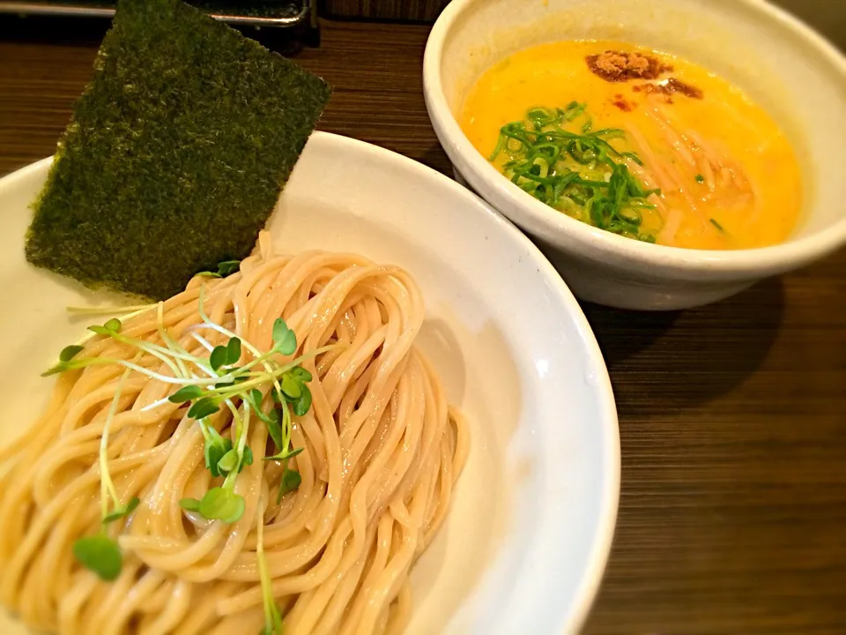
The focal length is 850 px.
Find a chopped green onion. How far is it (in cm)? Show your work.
Position in the image: (575, 170)
Edges: (499, 138), (652, 205)
Apparent size = √((652 − 499)² + (205 − 138)²) = 167 px
True size ≈ 5.5 cm
Distance = focal length × true size ÷ apparent size = 850 × 5.5 ÷ 167 = 28.0 cm
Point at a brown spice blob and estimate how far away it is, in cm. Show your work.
Position in the image: (626, 66)
Edges: (588, 63), (671, 69)
Apparent size = √((671 − 588)² + (69 − 63)²) = 83 px
True size ≈ 3.1 cm
Distance = focal length × true size ÷ apparent size = 850 × 3.1 ÷ 83 = 31.7 cm
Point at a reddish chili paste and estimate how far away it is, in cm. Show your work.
Position in the image: (671, 88)
Edges: (634, 86), (704, 93)
Apparent size = √((704 − 634)² + (93 − 86)²) = 70 px
True size ≈ 2.6 cm
Distance = focal length × true size ÷ apparent size = 850 × 2.6 ÷ 70 = 31.6 cm
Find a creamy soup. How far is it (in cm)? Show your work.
Position in the image: (637, 145)
Edges: (473, 89), (798, 200)
Apparent size = √((798 − 473)² + (200 − 89)²) = 343 px
True size ≈ 11.9 cm
Distance = focal length × true size ÷ apparent size = 850 × 11.9 ÷ 343 = 29.5 cm
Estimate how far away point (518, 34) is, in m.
0.313
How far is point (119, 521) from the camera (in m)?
0.220
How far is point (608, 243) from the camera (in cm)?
23.9
